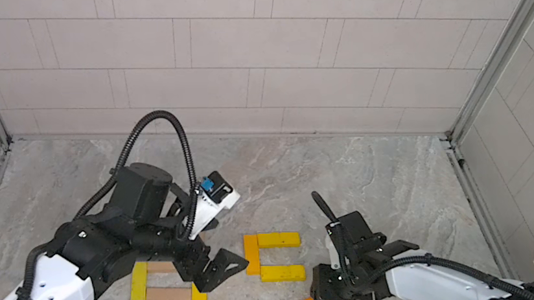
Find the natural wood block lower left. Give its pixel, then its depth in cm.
(157, 295), 94.3 cm
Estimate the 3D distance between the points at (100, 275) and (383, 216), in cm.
75.8
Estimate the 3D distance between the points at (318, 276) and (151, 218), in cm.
38.8
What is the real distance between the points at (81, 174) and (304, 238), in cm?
55.1
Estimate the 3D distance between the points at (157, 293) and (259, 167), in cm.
41.4
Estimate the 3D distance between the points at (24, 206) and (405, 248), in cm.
81.6
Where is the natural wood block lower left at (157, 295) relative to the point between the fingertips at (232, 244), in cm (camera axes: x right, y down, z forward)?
-14.0, 13.2, 21.3
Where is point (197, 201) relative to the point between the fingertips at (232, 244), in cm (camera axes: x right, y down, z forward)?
-5.1, -7.1, -10.6
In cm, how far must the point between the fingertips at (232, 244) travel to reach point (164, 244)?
14.3
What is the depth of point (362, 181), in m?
1.151
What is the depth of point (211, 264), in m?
0.639
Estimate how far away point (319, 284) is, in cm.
83.9
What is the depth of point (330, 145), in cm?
122.2
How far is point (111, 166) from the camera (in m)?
1.164
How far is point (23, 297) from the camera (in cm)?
46.4
